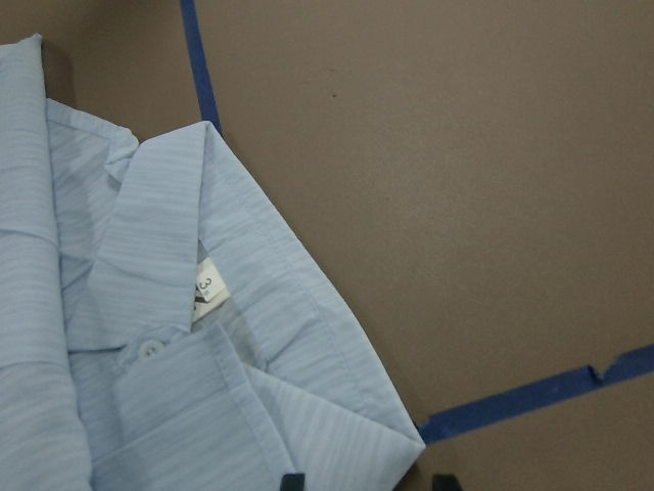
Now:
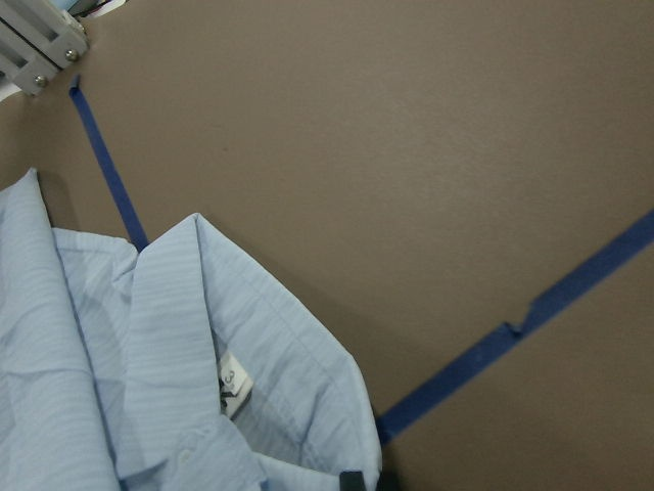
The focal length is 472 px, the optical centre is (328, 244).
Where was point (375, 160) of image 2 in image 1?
[492, 166]
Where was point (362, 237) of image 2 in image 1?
[460, 234]
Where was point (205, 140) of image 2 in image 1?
[314, 79]
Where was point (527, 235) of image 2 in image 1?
[628, 293]
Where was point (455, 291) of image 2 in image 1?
[544, 319]
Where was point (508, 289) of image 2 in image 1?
[598, 336]
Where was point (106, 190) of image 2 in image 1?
[189, 86]
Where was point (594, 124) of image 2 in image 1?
out of view
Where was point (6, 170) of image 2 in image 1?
[75, 22]
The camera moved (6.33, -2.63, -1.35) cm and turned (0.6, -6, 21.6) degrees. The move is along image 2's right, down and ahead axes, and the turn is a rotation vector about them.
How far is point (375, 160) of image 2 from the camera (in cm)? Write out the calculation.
Match in image 1: (492, 166)
Lens distortion: small
With the camera's turn undone = (492, 166) rotated by (-0.6, 6, -21.6) degrees = (506, 102)
Disparity in x = 506 − 375 = 131 px
Pixels from centre = 506 − 328 = 178 px
Depth = (focal length × move right − pixels from centre × move ahead) ÷ disparity = (472 × 6.33 − 178 × (-1.35)) ÷ 131 = (2987.76 − (-240.3)) ÷ 131 = 3228.06 ÷ 131 = 24.6 cm
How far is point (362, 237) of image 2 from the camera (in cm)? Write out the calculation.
Match in image 1: (460, 234)
Lens distortion: small
With the camera's turn undone = (460, 234) rotated by (-0.6, 6, -21.6) degrees = (501, 180)
Disparity in x = 501 − 362 = 139 px
Pixels from centre = 501 − 328 = 173 px
Depth = (focal length × move right − pixels from centre × move ahead) ÷ disparity = (472 × 6.33 − 173 × (-1.35)) ÷ 139 = (2987.76 − (-233.55)) ÷ 139 = 3221.31 ÷ 139 = 23.2 cm
